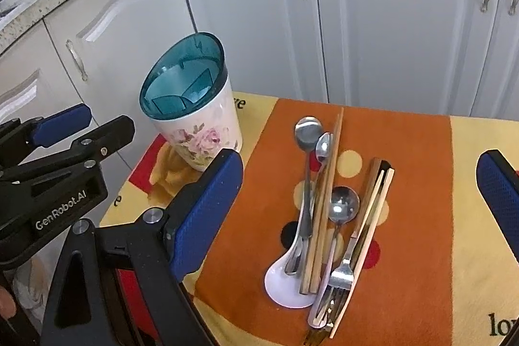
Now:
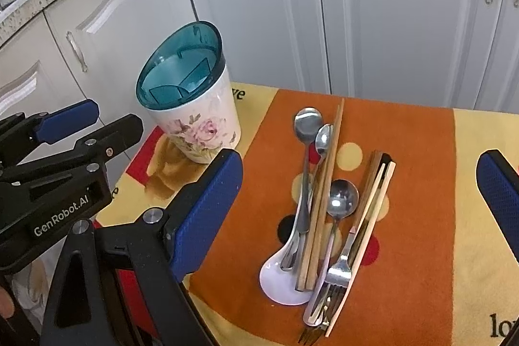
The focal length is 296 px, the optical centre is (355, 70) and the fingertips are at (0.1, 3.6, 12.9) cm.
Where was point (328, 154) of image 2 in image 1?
[329, 161]
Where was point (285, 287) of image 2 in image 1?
[289, 291]
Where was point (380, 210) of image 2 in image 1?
[380, 215]
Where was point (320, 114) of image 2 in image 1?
[320, 123]
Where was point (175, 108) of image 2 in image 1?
[179, 118]
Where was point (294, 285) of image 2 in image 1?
[299, 289]
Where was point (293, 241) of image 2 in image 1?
[296, 246]
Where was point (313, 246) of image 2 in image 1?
[316, 250]
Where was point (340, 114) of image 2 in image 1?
[340, 123]
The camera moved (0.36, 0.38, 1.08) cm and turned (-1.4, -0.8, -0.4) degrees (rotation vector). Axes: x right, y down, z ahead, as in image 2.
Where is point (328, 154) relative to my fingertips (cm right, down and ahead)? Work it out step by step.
In image 1: (329, 161)
Lens distortion: small
With the camera's turn undone = (329, 161) rotated by (1.4, 0.8, 0.4) degrees = (333, 153)
Disparity in x = 333 - 328 = 5 px, too small to triangulate
Depth ≈ 33.0 cm
Right of the camera ≈ -3.0 cm
Down from the camera ≈ 9.6 cm
From the fingertips = (right, down, depth) - fingertips = (-3.0, 9.6, 33.0) - (0.1, 3.6, 12.9) = (-3.1, 6.0, 20.1) cm
Between the fingers? no
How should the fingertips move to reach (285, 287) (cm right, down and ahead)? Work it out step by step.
In image 1: (289, 291)
Lens distortion: too large to triangulate
Depth ≈ 21.2 cm
Right of the camera ≈ -6.4 cm
Down from the camera ≈ 19.9 cm
From the fingertips = (right, down, depth) - fingertips = (-6.4, 19.9, 21.2) - (0.1, 3.6, 12.9) = (-6.5, 16.3, 8.3) cm
Between the fingers? no
